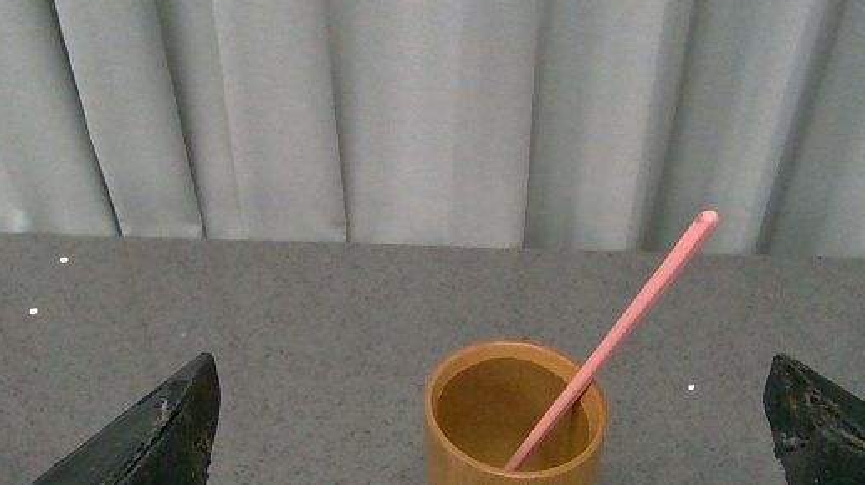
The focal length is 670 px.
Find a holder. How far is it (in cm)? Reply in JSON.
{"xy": [514, 479], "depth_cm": 27.0}
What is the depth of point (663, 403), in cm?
47.0
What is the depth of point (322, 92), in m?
0.57
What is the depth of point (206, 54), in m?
0.57
